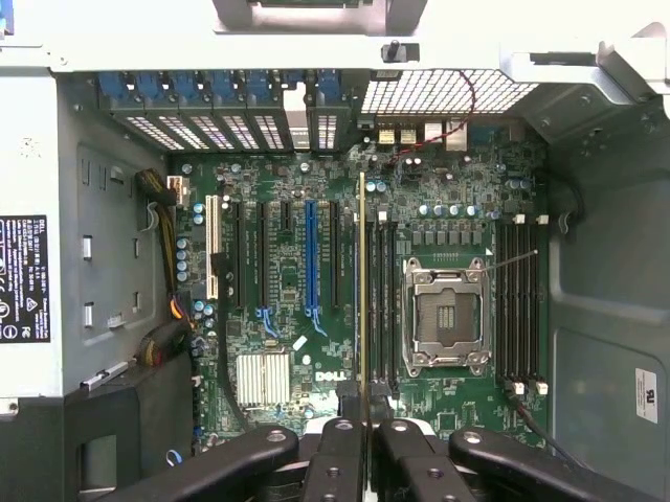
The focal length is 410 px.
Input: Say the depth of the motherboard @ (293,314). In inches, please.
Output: Its depth is about 14.0 in.
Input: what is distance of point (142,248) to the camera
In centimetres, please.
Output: Close to 30.6 cm.
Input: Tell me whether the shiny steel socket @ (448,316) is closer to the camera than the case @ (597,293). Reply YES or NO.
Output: NO.
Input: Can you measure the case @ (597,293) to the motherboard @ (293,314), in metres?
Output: Roughly 0.238 m.
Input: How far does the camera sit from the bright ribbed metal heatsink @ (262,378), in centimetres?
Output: About 34.8 cm.
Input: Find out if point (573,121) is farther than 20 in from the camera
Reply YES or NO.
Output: NO.
